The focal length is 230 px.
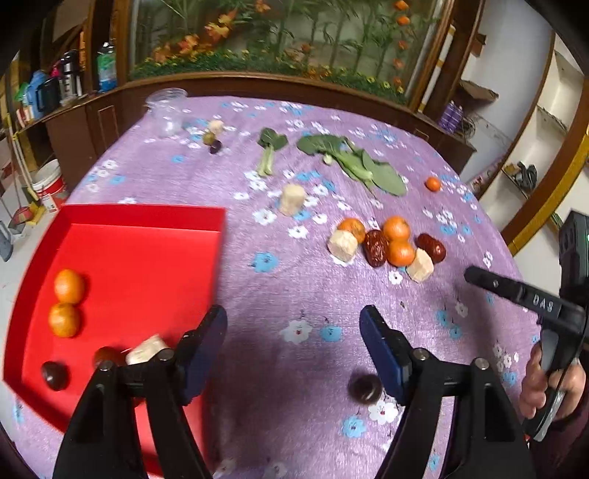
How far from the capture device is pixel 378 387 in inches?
6.31

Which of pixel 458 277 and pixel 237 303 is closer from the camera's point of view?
pixel 237 303

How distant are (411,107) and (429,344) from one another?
151.7 cm

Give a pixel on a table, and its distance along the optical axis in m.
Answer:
(294, 368), 0.163 m

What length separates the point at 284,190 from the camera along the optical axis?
251 mm

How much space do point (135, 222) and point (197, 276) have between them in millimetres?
105

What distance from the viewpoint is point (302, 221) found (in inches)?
10.40

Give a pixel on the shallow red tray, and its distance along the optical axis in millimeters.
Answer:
(147,217), 205 millimeters

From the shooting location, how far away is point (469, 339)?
7.96 inches

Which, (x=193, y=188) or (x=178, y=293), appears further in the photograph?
(x=193, y=188)

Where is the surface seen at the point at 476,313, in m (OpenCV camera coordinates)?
(0.254, 0.090, 0.229)

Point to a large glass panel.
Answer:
(279, 33)

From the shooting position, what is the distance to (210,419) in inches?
4.79

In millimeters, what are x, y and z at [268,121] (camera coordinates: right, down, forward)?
(-55, -276, 437)

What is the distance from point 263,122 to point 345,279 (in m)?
0.384

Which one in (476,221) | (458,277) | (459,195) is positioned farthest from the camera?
(459,195)

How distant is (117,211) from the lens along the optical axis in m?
0.192

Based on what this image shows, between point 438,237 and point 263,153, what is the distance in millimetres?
314

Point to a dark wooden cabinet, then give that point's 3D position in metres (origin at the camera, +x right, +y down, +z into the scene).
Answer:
[257,85], at (-0.190, -0.858, 0.958)

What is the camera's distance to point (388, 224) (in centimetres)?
26.3

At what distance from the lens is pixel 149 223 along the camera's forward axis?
0.694ft
